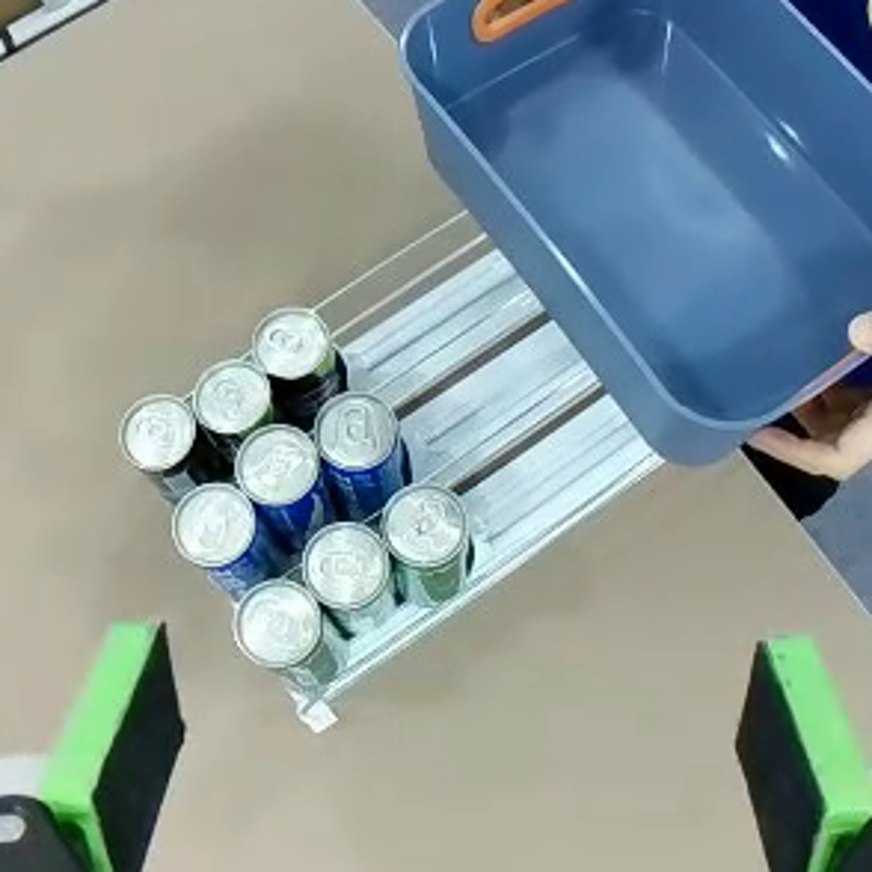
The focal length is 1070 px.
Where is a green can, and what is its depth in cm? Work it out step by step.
Pixel: (428, 526)
Edges: (394, 556), (470, 530)
Size in pixels = √((470 - 394)² + (556 - 530)²) = 80 px
Real size ≈ 4.7 cm
Distance = focal length · real size / size in pixels = 1070 · 4.7 / 80 = 62.9 cm
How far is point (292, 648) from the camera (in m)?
0.600
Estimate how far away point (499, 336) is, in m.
0.824
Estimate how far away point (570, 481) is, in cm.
77.5
